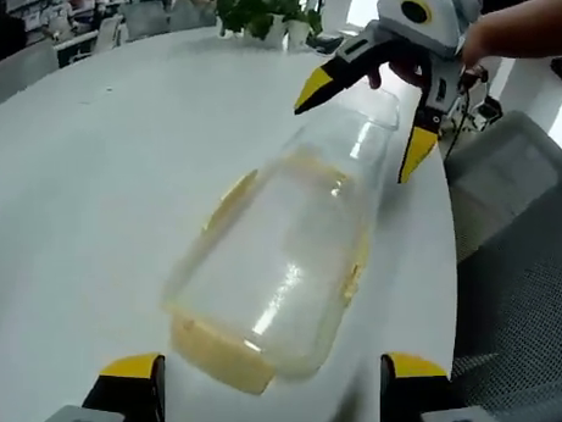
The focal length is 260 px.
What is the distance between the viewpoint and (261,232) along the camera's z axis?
0.636 feet

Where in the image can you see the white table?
(50,211)

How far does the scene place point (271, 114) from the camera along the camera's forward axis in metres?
0.340

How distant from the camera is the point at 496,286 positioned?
0.642 ft

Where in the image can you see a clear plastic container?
(274, 261)

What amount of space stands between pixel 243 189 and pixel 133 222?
3.70 inches

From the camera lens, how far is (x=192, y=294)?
0.496 ft

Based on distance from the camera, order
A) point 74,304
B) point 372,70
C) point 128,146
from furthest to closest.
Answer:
point 128,146 > point 372,70 > point 74,304

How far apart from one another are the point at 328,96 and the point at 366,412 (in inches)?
10.04

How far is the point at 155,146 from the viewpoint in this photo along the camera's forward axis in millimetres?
256

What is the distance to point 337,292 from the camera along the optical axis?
0.167m

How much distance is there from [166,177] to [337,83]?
0.592 feet

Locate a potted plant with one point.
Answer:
(262, 4)

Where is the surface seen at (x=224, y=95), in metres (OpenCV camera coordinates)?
(-0.088, -0.183, 0.374)

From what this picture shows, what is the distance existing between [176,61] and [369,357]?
697mm

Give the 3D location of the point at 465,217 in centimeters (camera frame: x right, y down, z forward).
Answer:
(28.0, 0.3, 32.2)

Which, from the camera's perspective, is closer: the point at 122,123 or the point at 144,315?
the point at 144,315

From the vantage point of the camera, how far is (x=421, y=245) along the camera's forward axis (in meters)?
0.210

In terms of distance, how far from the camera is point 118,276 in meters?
0.150

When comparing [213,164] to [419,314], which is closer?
[419,314]

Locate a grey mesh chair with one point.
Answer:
(537, 259)
